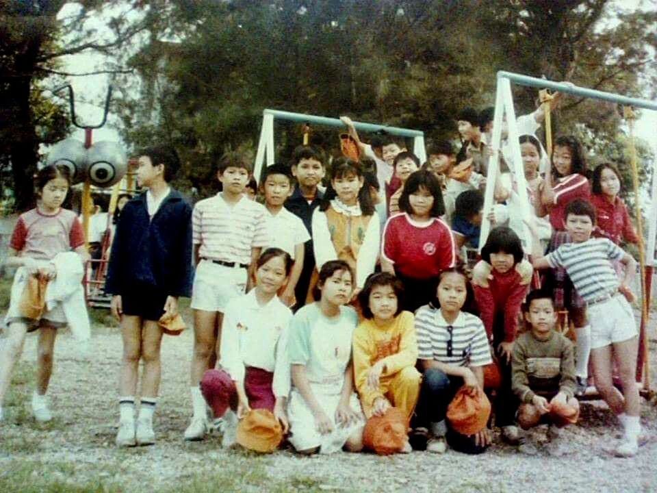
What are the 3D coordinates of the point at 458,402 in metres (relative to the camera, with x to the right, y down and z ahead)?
(0.65, 0.79, 4.21)

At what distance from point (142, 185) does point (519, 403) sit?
229 centimetres

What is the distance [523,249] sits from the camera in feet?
14.8

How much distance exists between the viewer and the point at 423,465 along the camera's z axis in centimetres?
387

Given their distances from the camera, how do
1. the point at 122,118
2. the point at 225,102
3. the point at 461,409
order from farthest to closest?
the point at 122,118 > the point at 225,102 > the point at 461,409

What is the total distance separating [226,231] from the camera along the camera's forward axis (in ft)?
14.7

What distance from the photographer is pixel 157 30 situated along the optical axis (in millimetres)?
11820

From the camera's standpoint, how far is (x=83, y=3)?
1204 cm

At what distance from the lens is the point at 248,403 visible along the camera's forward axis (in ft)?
13.7

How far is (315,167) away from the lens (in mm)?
5027

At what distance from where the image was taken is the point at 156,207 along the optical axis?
4305mm

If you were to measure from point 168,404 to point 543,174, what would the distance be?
2.89 meters

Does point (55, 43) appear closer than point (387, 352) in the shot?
No

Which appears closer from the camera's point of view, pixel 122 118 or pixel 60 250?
pixel 60 250

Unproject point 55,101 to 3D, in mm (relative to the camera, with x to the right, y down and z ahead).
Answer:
(-5171, -2744, 15852)

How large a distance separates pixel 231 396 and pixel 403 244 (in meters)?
1.24

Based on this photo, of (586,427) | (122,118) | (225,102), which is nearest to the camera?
(586,427)

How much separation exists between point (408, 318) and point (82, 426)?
189cm

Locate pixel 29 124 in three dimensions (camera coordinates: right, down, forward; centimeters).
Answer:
(-484, -198, 1354)

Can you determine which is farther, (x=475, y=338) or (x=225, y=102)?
(x=225, y=102)

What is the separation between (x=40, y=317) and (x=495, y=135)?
2.77m

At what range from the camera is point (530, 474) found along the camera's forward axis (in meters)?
3.77

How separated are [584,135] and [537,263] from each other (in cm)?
940
